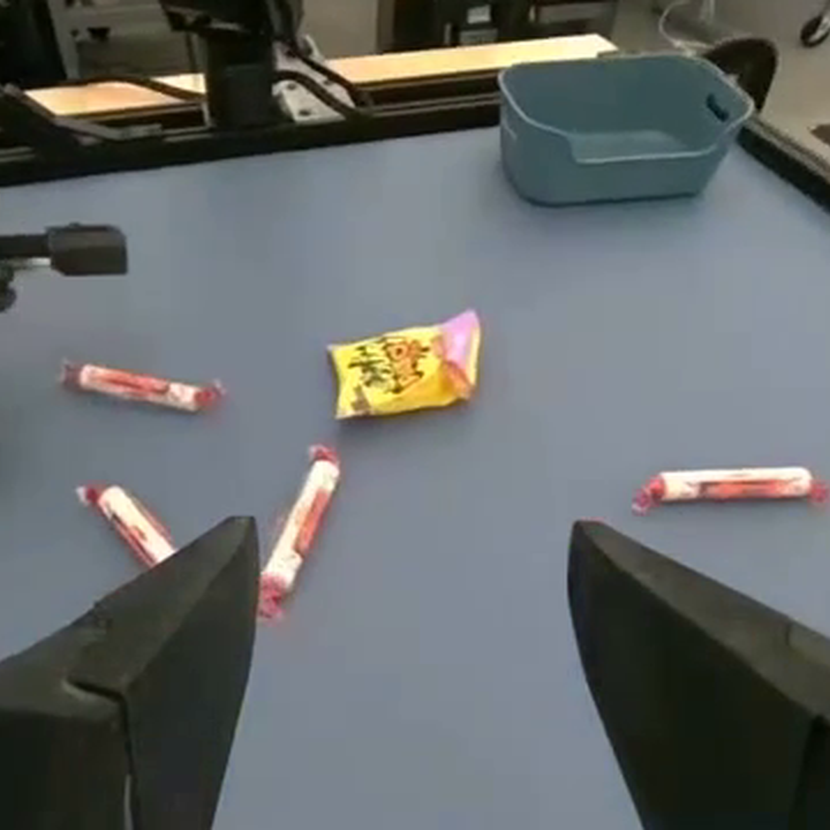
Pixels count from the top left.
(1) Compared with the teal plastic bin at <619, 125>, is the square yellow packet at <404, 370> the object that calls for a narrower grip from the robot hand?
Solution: yes
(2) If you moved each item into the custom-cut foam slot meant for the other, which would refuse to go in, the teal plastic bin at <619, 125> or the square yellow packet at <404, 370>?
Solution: the teal plastic bin
